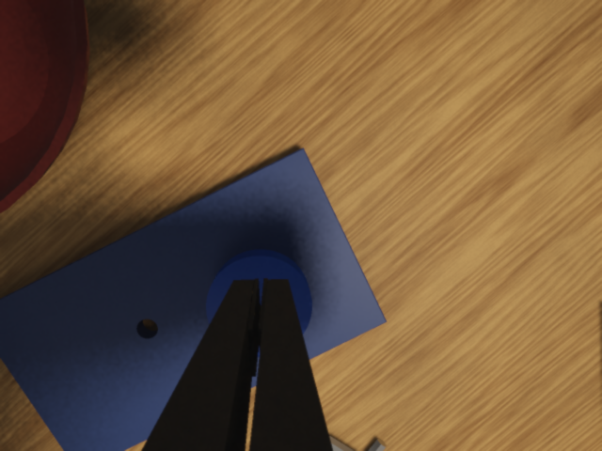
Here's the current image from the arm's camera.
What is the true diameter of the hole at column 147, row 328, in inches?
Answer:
0.3
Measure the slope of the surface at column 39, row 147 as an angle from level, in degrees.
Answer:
50
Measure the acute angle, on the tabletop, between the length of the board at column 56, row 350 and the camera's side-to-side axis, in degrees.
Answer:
26
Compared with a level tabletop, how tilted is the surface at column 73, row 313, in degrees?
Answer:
0
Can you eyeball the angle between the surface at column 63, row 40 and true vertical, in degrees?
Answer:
46
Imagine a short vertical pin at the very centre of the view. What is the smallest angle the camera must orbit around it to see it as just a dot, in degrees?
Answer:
10
